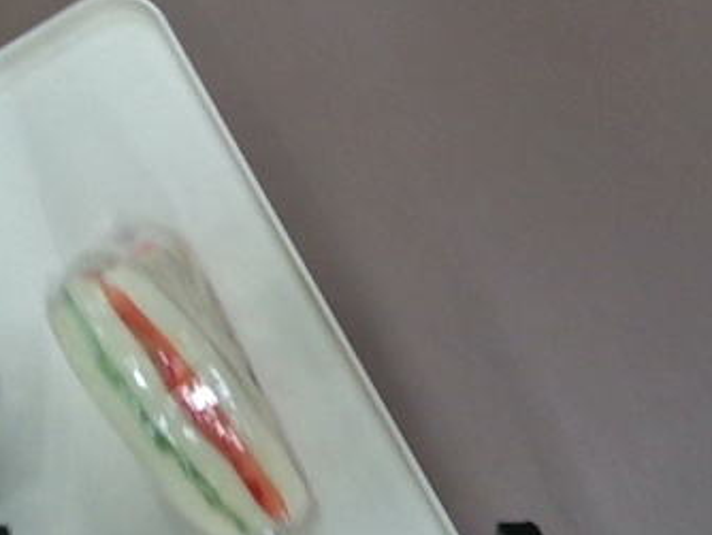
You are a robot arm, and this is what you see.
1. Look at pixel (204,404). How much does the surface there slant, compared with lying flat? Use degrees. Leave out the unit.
40
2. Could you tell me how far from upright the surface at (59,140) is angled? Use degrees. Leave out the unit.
90
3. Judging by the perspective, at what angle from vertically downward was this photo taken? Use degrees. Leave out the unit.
12
